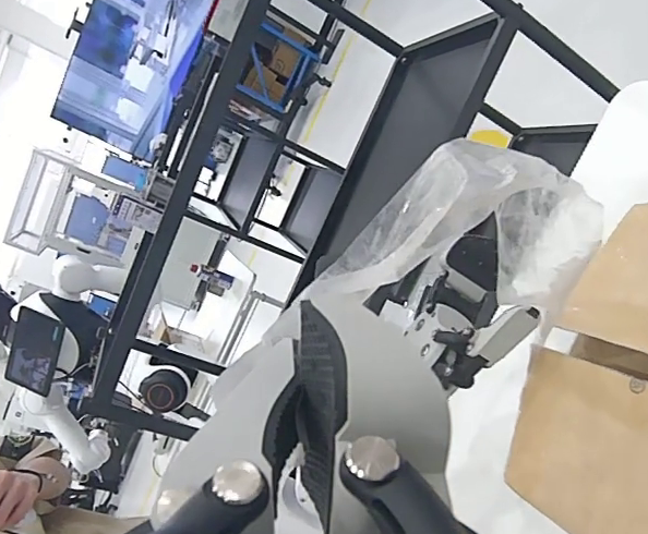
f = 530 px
- the point at (613,157)/the point at (32,199) farther from lens: point at (32,199)
- depth at the point at (632,69) (inches): 61
- the point at (188,492) z distance from camera (inches): 3
- the point at (434,347) camera distance (inches): 16
- the point at (599,138) distance from lens (inches): 27
- 3D dist the point at (434,347) to the point at (599,138) (inches): 18
